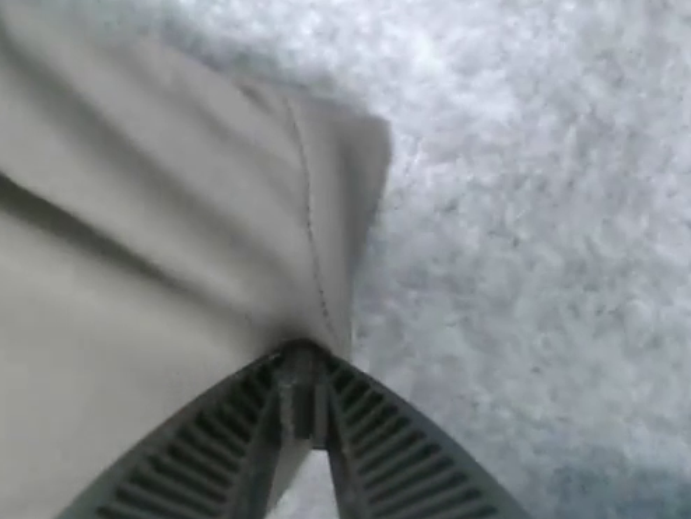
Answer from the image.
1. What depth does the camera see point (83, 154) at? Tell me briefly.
About 12.7 cm.
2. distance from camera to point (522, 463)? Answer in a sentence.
The depth is 15.2 cm.
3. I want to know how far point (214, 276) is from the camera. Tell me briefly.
Approximately 13.4 cm.
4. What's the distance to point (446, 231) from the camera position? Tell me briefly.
Looks like 14.0 cm.
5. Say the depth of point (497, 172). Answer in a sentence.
Its depth is about 13.9 cm.
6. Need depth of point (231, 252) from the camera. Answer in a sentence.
The depth is 13.3 cm.
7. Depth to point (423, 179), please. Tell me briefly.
Depth: 13.7 cm.
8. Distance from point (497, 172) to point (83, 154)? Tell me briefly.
8.7 cm
